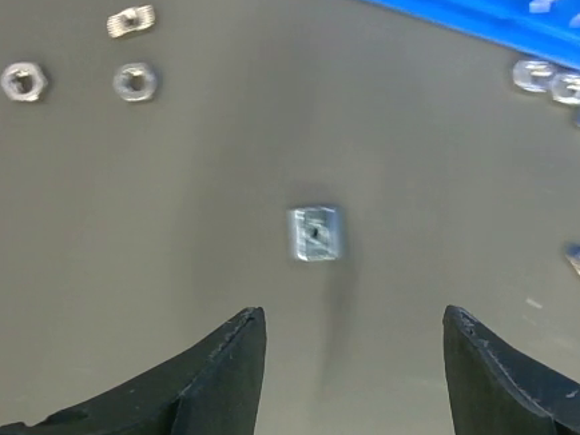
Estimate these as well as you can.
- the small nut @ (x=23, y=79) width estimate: 1.6cm.
